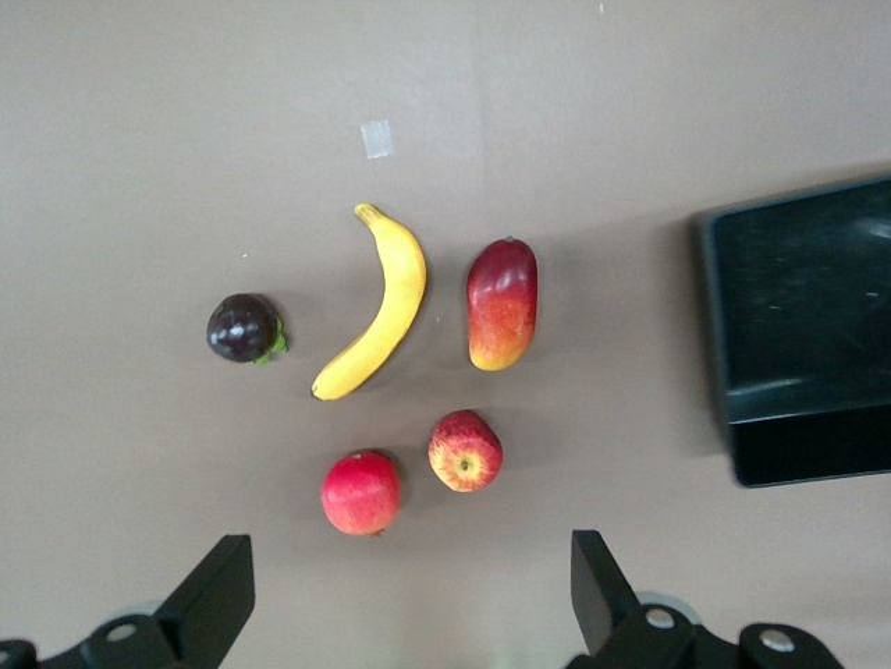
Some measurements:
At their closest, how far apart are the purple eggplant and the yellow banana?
Roughly 3.6 cm
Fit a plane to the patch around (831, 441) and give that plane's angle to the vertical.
Roughly 4°
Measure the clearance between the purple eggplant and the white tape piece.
Roughly 15.5 cm
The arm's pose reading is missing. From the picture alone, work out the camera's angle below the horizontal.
Roughly 73°
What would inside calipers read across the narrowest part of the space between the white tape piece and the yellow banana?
Roughly 4.1 cm
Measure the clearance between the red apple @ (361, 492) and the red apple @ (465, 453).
Roughly 4.2 cm
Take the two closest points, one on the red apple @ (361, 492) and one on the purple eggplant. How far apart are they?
Roughly 11.8 cm
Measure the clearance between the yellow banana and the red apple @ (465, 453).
Roughly 7.8 cm
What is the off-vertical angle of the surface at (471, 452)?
Roughly 78°
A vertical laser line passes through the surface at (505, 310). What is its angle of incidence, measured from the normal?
Roughly 5°
